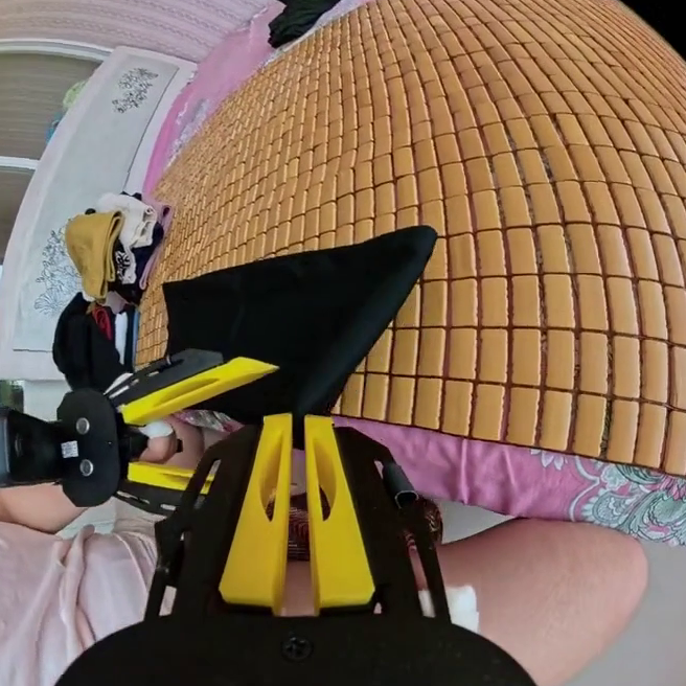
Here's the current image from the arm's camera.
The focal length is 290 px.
Seen from the camera, the spot at pixel (549,340) lies at a depth of 175 millimeters.
From the viewpoint of this photo, the spot at pixel (100,293) is 639 millimeters away.
From where the picture was taken, the spot at pixel (212,164) is about 575 millimeters away.
The spot at pixel (303,176) is at a depth of 369 millimeters.
The spot at pixel (522,553) and the spot at pixel (303,176) are 456 millimeters apart.
In camera coordinates, the spot at pixel (361,531) has a depth of 63 millimeters.
From the viewpoint of this photo, the spot at pixel (501,389) is 188 millimeters away.
The spot at pixel (361,531) and the spot at pixel (549,340) are 182 millimeters apart.
